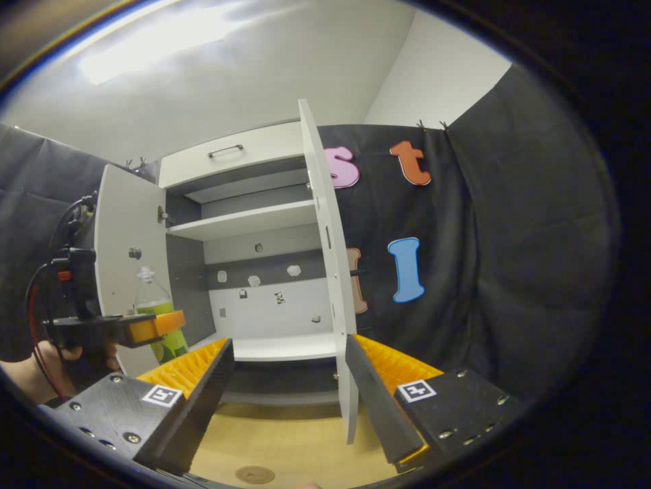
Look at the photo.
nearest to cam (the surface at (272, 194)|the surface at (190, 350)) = The surface at (190, 350).
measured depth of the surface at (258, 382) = 675 millimetres.
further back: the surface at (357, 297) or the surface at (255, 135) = The surface at (357, 297).
